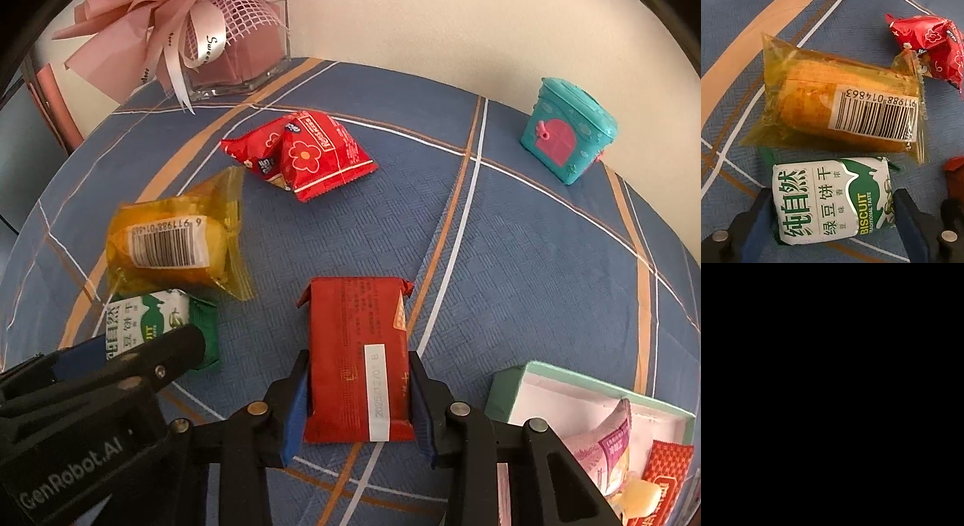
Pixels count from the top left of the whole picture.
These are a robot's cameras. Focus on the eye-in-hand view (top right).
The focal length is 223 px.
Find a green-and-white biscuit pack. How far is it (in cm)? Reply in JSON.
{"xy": [818, 198], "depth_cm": 10.3}
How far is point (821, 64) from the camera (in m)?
0.117
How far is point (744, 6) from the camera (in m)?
0.160
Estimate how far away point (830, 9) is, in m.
0.176
